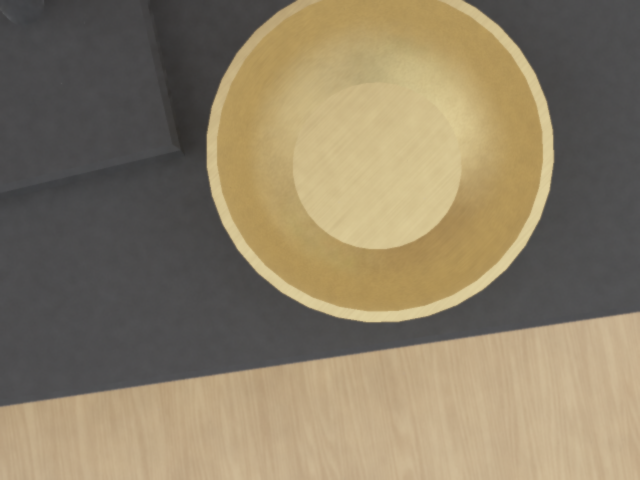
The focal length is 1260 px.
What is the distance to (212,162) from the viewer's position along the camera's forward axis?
0.369 m

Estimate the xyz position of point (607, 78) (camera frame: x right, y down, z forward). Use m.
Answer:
(0.092, -0.052, 0.404)

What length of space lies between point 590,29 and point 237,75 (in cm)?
11.8

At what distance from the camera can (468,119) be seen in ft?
1.298

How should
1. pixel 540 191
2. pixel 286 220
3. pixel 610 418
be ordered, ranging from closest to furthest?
pixel 540 191, pixel 286 220, pixel 610 418

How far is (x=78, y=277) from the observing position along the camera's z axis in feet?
1.314

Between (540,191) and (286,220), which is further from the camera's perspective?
(286,220)

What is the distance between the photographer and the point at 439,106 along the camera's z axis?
39.9 cm

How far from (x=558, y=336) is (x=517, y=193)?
0.720m

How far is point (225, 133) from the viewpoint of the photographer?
37.6 centimetres

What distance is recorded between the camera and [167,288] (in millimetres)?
400

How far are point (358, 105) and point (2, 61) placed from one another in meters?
0.112

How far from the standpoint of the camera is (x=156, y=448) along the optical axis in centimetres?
107.6

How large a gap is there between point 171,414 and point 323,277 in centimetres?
72.0

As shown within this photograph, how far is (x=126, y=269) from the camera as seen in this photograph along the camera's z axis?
40.0cm

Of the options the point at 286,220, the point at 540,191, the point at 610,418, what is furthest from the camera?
the point at 610,418

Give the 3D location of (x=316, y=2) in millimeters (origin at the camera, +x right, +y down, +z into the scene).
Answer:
(-1, -70, 373)

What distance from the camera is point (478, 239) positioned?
1.261 feet

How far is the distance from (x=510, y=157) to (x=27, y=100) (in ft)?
0.492

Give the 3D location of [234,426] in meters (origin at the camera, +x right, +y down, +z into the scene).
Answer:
(-0.073, 0.159, 1.076)

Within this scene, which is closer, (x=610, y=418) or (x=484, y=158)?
(x=484, y=158)

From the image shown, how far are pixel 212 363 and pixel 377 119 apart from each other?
0.305 feet

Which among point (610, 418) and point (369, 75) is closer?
point (369, 75)
